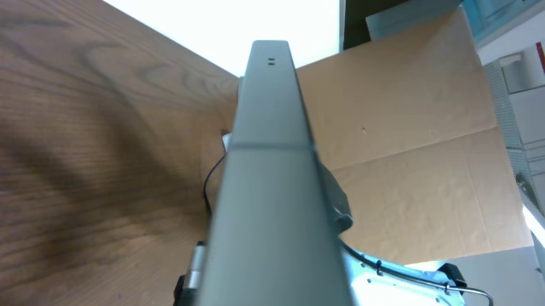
<question>Say the depth of the surface at (407,19).</question>
<answer>96.2 cm</answer>
<question>Does the surface at (523,119) appear closer to the camera than the surface at (84,252) in this picture? True or false?</question>
<answer>false</answer>
<question>Of the surface at (138,140) and the surface at (482,267), which one is farther from the camera?</question>
<answer>the surface at (482,267)</answer>
<question>What depth would a depth sensor at the camera report for the surface at (105,102)?</question>
<answer>35.6 cm</answer>
